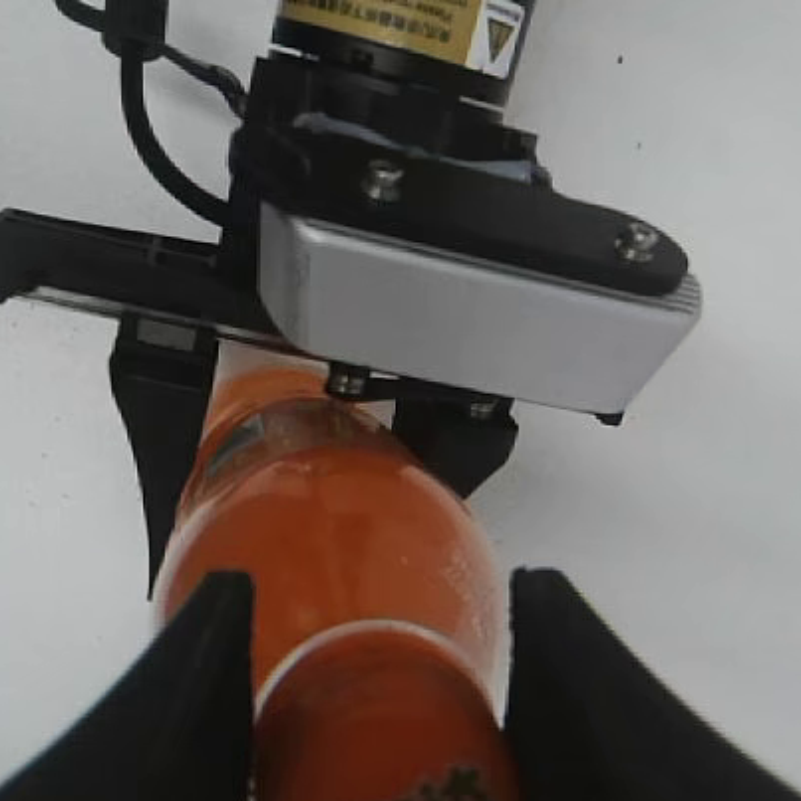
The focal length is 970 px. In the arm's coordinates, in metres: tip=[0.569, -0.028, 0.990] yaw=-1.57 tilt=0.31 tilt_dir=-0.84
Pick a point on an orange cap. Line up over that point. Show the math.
Orange cap: at (384, 776)
Where the gripper would land: (387, 644)
Offset right in the picture ≈ -0.006 m
Offset up in the picture ≈ -0.004 m
Picture right, in the arm's axes = (cos(yaw), sin(yaw)) = (cos(-1.57), sin(-1.57)) = (0.001, -1.000)
Picture up, in the arm's axes = (-sin(yaw), cos(yaw)) = (1.000, 0.001)
Move = offset right × picture right + offset up × picture up = -0.006 × (0.001, -1.000) + (-0.004) × (1.000, 0.001) = (-0.004, 0.006) m
Goal = tip + move = (0.569, -0.028) + (-0.004, 0.006) = (0.565, -0.022) m
Distance to move = √((-0.004)² + 0.006²) = 0.007 m
Lined up before moving (within 0.02 m)? 0.007 < 0.02, so yes
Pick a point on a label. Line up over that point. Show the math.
Label: at (474, 34)
Where the gripper would land: (387, 644)
Offset right in the picture ≈ 0.039 m
Offset up in the picture ≈ 0.086 m
Picture right, in the arm's axes = (cos(yaw), sin(yaw)) = (cos(-1.57), sin(-1.57)) = (0.001, -1.000)
Picture up, in the arm's axes = (-sin(yaw), cos(yaw)) = (1.000, 0.001)
Move = offset right × picture right + offset up × picture up = 0.039 × (0.001, -1.000) + 0.086 × (1.000, 0.001) = (0.086, -0.039) m
Goal = tip + move = (0.569, -0.028) + (0.086, -0.039) = (0.655, -0.067) m
Distance to move = √(0.086² + (-0.039)²) = 0.094 m
Lined up before moving (within 0.02 m)? 0.094 ≥ 0.02, so no
